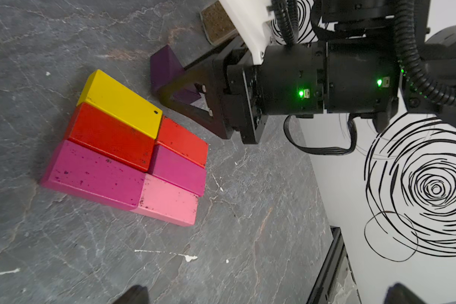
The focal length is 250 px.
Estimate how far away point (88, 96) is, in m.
0.19
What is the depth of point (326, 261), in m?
0.54
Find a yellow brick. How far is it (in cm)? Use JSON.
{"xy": [106, 94], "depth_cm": 19.8}
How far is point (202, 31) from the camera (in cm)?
35.1
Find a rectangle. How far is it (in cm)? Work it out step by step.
Location: (96, 129)
Opposite edges: (104, 155), (119, 120)
Apparent size = √((119 − 104)² + (155 − 120)²) = 38 px
True size ≈ 2.9 cm
Distance from the camera = focal length × true size ÷ apparent size = 250 × 2.9 ÷ 38 = 19.1 cm
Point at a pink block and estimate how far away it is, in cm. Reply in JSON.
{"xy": [86, 175], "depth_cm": 17.2}
